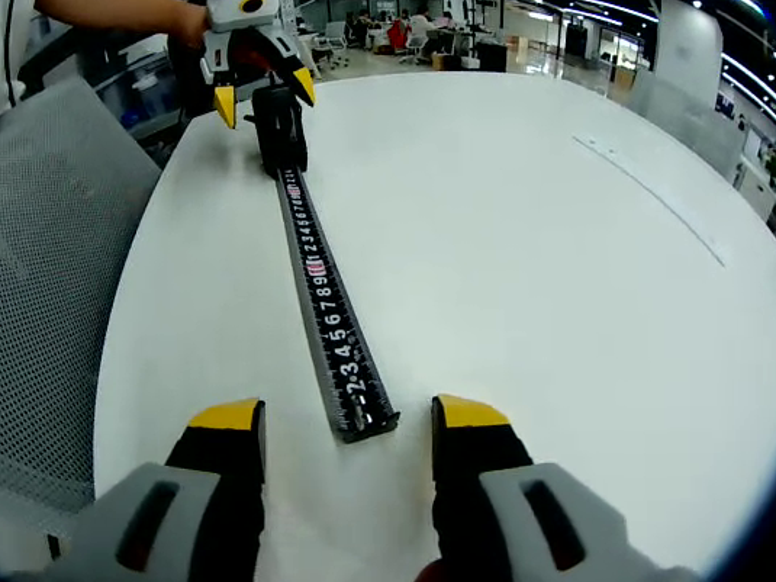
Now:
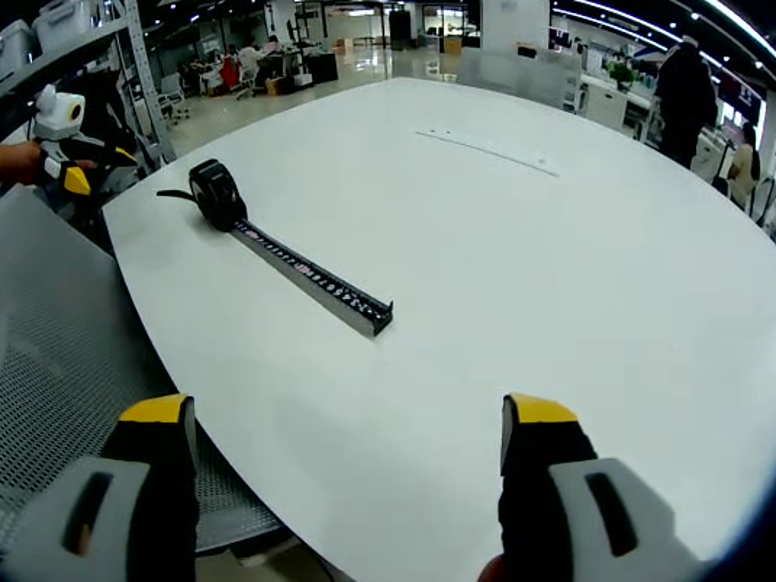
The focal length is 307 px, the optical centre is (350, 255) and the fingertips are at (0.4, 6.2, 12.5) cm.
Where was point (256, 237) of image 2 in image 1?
[295, 196]
